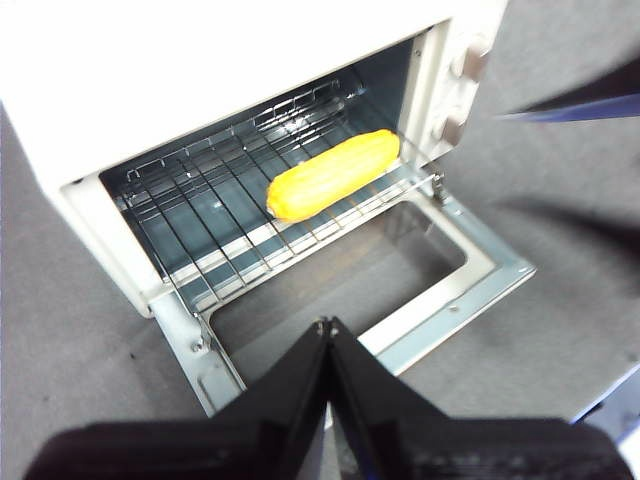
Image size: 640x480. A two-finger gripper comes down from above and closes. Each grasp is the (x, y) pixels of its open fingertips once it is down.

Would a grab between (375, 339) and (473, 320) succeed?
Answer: No

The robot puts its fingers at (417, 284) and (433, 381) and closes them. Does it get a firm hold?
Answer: Yes

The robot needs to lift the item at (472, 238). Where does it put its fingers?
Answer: [[437, 272], [471, 349]]

